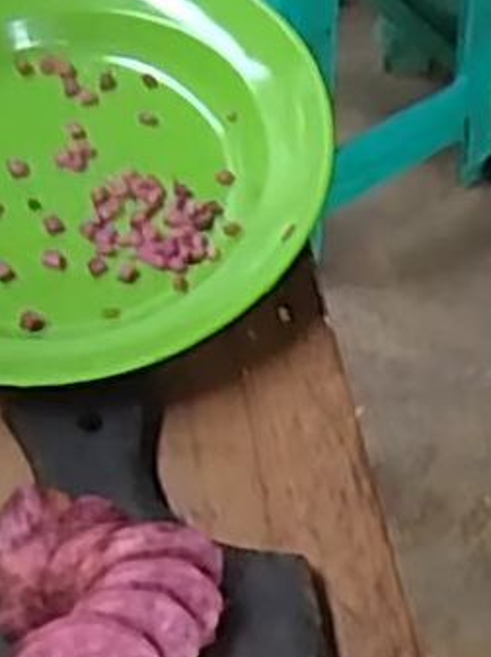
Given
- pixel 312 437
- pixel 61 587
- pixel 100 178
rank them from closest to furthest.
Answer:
pixel 61 587
pixel 312 437
pixel 100 178

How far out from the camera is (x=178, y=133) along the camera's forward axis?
1.709ft

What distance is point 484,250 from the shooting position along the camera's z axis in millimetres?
1601

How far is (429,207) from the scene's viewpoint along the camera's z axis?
1.66m

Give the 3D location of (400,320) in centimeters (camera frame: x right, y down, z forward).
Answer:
(20.5, -1.0, 155.3)

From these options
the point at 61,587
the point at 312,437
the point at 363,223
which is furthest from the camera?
the point at 363,223

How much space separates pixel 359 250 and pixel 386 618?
4.154 feet

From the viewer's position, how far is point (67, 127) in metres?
0.53

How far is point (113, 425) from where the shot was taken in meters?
0.44

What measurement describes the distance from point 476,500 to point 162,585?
1044mm

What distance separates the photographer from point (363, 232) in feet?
5.43

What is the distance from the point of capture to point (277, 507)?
420 millimetres

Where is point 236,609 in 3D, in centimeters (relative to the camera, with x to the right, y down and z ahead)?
(-0.3, 9.4, 39.3)

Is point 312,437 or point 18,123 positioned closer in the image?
point 312,437

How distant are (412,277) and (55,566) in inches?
49.80

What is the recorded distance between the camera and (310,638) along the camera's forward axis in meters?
0.39

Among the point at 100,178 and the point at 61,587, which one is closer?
the point at 61,587

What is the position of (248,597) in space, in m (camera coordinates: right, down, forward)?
(0.001, 0.091, 0.396)

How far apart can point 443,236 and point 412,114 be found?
0.681ft

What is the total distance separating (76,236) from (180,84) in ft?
0.29

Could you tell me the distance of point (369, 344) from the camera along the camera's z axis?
153.9cm

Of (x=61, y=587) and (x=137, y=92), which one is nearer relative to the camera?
(x=61, y=587)

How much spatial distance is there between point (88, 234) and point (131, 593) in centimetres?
17.6
